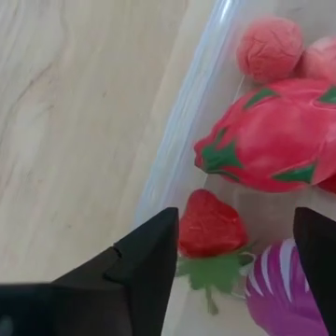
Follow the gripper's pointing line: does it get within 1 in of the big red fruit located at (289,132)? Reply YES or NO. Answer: NO.
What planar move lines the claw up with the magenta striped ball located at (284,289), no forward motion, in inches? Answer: Right by 0.7 in and down by 1.2 in.
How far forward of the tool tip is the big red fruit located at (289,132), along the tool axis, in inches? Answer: Roughly 0.5 in.
